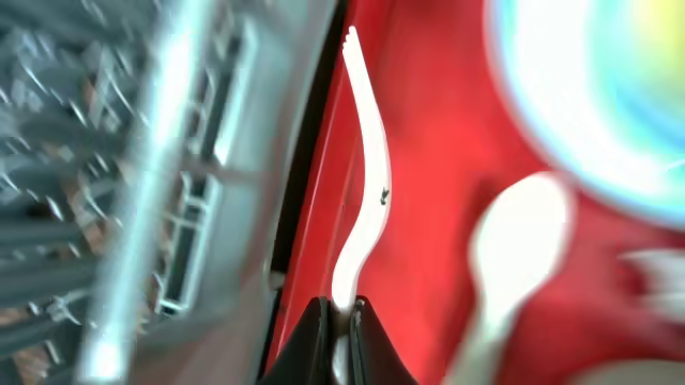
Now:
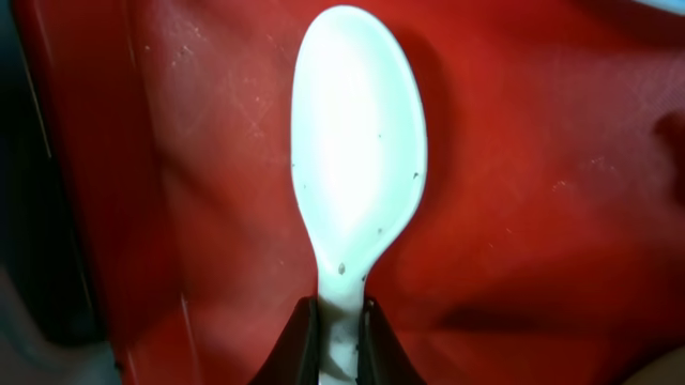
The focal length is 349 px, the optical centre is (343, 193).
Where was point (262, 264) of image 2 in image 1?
[384, 270]
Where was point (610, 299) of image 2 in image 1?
[585, 339]
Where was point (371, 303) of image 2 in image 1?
on the gripper
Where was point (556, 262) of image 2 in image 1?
[556, 307]
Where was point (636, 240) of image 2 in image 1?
[601, 304]
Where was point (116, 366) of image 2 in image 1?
[277, 308]
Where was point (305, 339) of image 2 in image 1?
on the gripper
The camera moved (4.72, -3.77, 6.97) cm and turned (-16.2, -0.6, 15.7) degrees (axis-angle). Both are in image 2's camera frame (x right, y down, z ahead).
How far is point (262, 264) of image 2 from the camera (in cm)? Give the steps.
In image 1: (384, 270)
Lens distortion: small
With the camera's turn undone = (384, 270) rotated by (16.2, 0.6, -15.7) degrees = (393, 157)
Disparity in x = 393 - 262 = 131 px
Pixels from centre = 393 - 343 = 50 px
Depth = (focal length · move right - pixels from centre · move ahead) / disparity = (349 · 4.72 - 50 · 6.97) / 131 = (1647.28 - 348.5) / 131 = 1298.78 / 131 = 9.9 cm
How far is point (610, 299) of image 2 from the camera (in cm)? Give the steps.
In image 1: (585, 339)
Lens distortion: small
With the camera's turn undone = (585, 339) rotated by (16.2, 0.6, -15.7) degrees = (595, 168)
Disparity in y = 168 - 299 = -131 px
Pixels from centre = 168 - 193 = -25 px
Depth = (focal length · move down - pixels from centre · move ahead) / disparity = (349 · (-3.77) - (-25) · 6.97) / (-131) = (-1315.73 - (-174.25)) / (-131) = -1141.48 / (-131) = 8.7 cm
